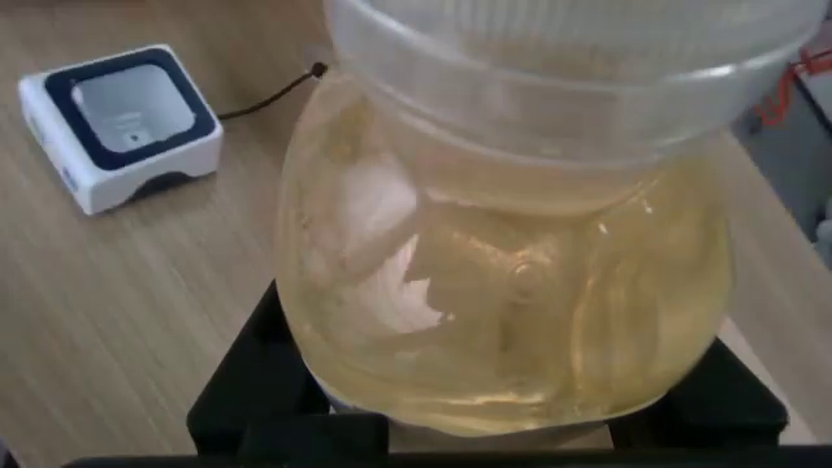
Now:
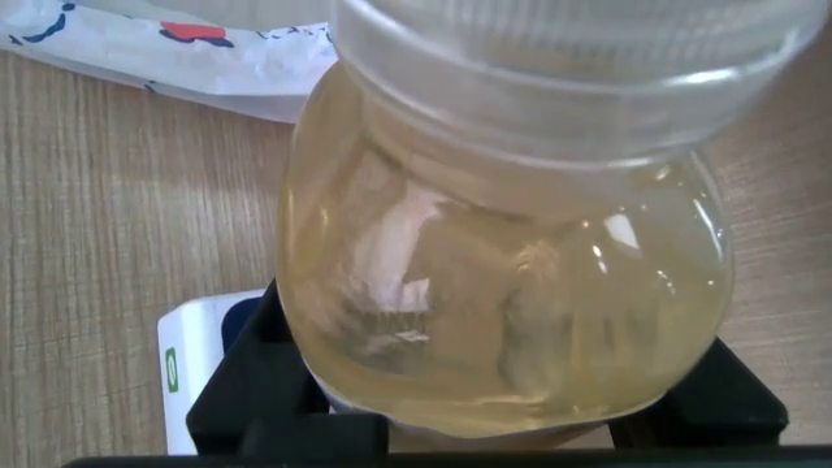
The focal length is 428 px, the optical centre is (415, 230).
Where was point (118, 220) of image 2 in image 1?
out of view
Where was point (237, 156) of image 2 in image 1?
[36, 21]
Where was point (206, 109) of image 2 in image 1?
out of view
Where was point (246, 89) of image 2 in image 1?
out of view
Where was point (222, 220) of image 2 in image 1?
[45, 61]
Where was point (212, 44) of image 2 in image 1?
out of view
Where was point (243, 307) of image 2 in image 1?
[52, 75]
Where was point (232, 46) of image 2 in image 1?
out of view
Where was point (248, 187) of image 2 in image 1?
[55, 40]
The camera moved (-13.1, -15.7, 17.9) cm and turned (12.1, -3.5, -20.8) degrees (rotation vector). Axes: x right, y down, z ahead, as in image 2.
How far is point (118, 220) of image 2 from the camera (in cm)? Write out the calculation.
In image 1: out of view, so can't triangulate
Depth ≈ 20.2 cm
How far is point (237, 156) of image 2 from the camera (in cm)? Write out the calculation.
In image 1: (36, 21)
Lens distortion: small
Corrected for the turn = (36, 21) rotated by (-12.1, 3.5, 20.8) degrees = (182, 32)
Disparity in y = 32 - 156 = -124 px
Pixels from centre = 32 - 230 = -198 px
Depth = (focal length × move down - pixels from centre × move ahead) / disparity = (428 × (-15.7) - (-198) × 17.9) / (-124) = (-6719.6 - (-3544.2)) / (-124) = -3175.4 / (-124) = 25.6 cm
